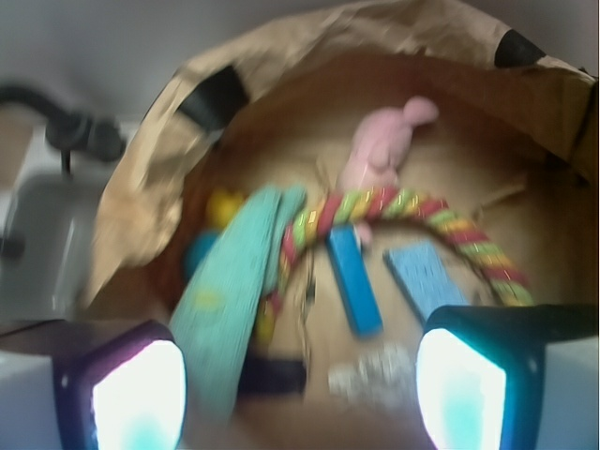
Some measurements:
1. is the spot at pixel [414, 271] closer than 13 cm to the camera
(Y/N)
N
